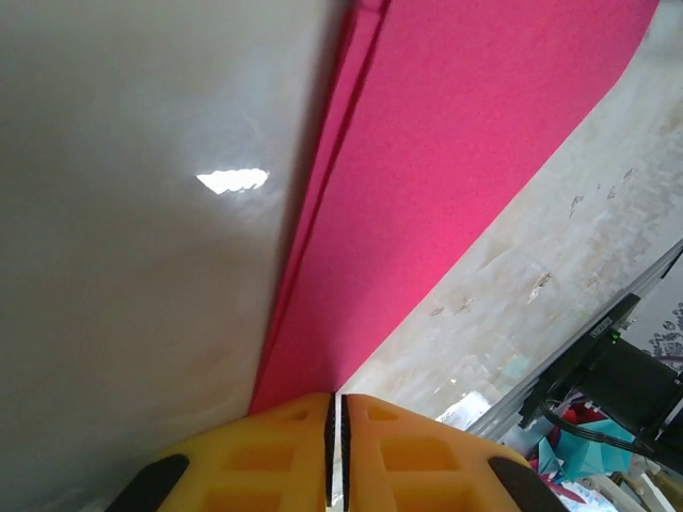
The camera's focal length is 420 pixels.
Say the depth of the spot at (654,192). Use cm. 21.8 centimetres
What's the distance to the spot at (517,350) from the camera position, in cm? 20.4 centimetres
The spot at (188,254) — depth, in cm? 5.0 centimetres
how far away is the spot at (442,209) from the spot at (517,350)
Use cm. 14.9 centimetres
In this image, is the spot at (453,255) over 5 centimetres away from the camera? Yep
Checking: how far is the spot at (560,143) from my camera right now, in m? 0.103 metres
